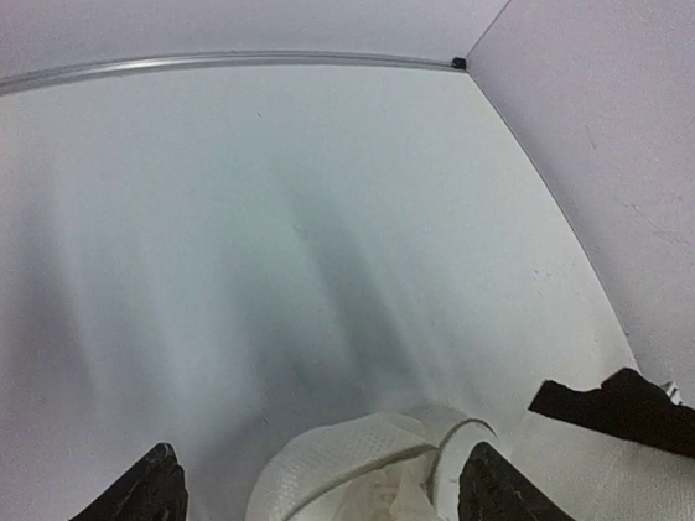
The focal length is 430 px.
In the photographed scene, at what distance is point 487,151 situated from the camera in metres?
0.647

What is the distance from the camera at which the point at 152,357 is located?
0.326 m

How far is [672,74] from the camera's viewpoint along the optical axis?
47.4 cm

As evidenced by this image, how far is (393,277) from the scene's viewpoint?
46.0 centimetres

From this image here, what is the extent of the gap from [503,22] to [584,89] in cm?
22.2

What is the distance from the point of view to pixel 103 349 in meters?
0.310

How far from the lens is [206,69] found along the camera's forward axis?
50.0cm

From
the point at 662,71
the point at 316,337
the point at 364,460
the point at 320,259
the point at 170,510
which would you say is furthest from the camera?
the point at 662,71

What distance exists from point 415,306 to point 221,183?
24.6 cm

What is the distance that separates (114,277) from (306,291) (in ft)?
0.604

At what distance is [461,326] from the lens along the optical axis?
46.7 centimetres

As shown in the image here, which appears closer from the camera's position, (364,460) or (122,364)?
(364,460)

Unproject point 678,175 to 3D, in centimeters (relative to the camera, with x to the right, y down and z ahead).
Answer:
(51.3, -12.8, 50.7)

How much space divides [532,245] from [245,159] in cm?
41.6

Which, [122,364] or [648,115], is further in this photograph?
[648,115]

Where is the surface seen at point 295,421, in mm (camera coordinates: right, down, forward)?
(-44, 141, 350)

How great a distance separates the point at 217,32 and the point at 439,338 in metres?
0.498

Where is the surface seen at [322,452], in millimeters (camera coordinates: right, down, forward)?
(-14, 112, 230)

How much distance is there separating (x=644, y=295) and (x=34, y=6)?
968mm

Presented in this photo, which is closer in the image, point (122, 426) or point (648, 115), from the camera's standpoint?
point (122, 426)

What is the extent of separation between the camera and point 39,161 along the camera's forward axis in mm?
354

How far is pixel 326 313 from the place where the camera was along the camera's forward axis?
41.0 centimetres

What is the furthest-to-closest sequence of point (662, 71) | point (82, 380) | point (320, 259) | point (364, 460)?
point (662, 71), point (320, 259), point (82, 380), point (364, 460)
